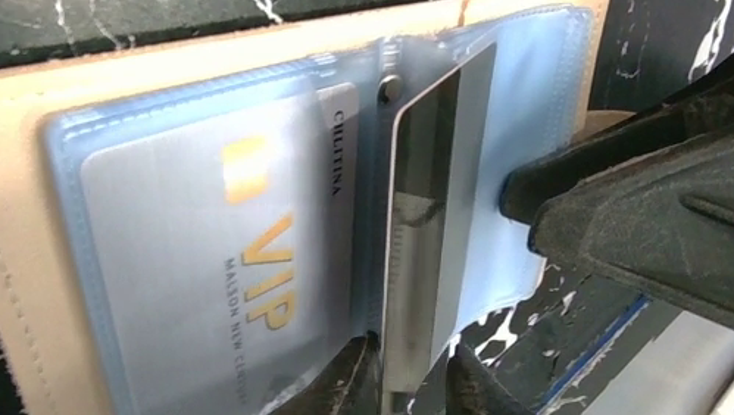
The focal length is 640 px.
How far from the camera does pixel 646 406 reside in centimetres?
48.3

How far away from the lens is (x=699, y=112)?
6.77 inches

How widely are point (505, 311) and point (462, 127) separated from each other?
102 mm

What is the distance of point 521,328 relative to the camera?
0.799ft

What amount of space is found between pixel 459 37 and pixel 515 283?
9.5 centimetres

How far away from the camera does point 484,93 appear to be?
149mm

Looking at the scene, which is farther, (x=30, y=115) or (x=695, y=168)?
(x=695, y=168)

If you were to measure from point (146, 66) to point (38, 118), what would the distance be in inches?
0.66

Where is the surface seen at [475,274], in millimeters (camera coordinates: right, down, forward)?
(32, 20, 185)

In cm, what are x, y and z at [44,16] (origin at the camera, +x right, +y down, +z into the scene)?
(-4.3, -2.5, 9.1)

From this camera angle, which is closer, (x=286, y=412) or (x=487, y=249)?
(x=286, y=412)

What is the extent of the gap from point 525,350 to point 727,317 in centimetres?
12.5

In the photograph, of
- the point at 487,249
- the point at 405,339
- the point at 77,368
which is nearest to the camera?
the point at 77,368

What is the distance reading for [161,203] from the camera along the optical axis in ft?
0.345

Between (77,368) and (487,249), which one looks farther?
(487,249)

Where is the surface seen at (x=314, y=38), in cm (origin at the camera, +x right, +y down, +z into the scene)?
(-0.9, -3.0, 11.9)

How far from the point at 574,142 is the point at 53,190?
0.146 meters

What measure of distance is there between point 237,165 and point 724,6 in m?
0.219

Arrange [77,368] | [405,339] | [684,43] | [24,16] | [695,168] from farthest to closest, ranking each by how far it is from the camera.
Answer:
[684,43] → [405,339] → [695,168] → [77,368] → [24,16]

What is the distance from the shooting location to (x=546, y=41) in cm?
16.0

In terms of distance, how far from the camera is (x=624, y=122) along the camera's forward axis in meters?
0.177

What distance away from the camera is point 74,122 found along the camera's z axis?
0.305 feet

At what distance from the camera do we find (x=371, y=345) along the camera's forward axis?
13.3cm
